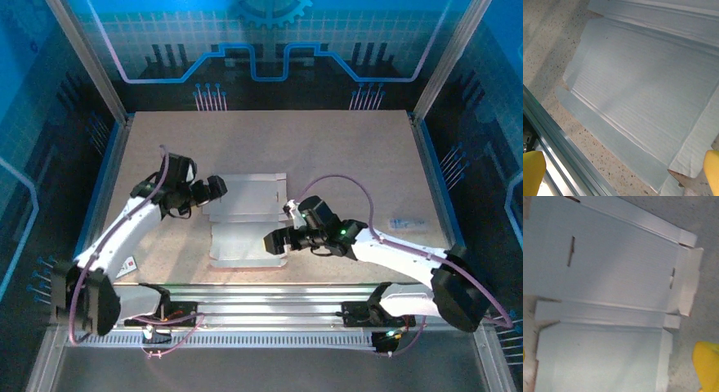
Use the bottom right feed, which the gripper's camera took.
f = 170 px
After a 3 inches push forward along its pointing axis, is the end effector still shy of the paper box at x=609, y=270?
yes
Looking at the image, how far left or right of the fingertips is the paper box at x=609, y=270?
right by 0.1 inches
